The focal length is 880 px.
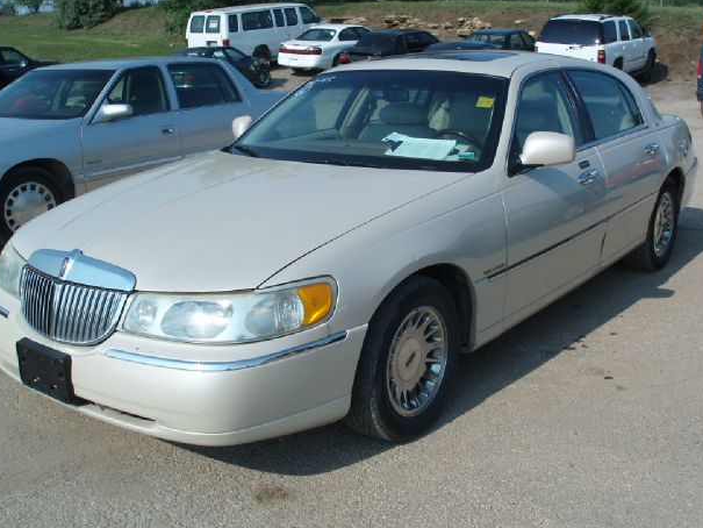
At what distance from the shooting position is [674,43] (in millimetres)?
26973

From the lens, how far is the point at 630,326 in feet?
17.8

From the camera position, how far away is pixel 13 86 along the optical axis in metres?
8.39

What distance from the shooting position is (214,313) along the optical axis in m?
3.22

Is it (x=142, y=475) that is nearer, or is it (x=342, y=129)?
(x=142, y=475)

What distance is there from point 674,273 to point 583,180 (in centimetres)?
198

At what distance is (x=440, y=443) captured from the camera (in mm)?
3881

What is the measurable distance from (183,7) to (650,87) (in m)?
22.1

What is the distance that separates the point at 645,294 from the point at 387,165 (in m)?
2.57

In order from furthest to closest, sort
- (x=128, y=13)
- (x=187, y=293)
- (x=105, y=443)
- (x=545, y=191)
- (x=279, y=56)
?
(x=128, y=13) > (x=279, y=56) > (x=545, y=191) > (x=105, y=443) > (x=187, y=293)

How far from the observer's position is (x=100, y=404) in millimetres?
3372

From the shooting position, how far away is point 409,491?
11.4 ft

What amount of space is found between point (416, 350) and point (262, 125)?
77.9 inches

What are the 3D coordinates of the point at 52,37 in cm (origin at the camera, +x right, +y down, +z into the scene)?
(-1548, -1171, 4535)

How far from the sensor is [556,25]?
22.2 metres

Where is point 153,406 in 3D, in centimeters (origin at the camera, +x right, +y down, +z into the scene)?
(-73, 53, 323)

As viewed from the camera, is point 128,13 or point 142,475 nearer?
point 142,475

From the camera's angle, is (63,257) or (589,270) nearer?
(63,257)

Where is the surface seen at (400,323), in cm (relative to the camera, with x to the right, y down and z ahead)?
(20, 25, 367)

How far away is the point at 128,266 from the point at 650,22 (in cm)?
2802

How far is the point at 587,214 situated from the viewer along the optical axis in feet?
16.3

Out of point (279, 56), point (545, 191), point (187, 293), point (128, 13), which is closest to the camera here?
point (187, 293)

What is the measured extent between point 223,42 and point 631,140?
2346 centimetres
